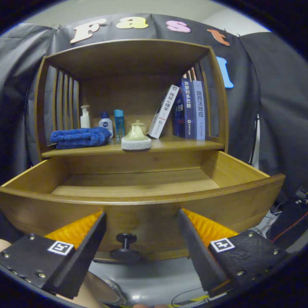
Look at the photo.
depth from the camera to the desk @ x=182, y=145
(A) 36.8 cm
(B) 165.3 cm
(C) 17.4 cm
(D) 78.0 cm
A
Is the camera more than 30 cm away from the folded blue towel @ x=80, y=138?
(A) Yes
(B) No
A
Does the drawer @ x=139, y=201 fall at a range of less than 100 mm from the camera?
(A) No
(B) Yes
A
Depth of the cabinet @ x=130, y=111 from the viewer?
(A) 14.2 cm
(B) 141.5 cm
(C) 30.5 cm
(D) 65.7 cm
D
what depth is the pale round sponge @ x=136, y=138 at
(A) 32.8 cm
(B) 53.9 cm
A
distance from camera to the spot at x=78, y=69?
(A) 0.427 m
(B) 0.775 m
A
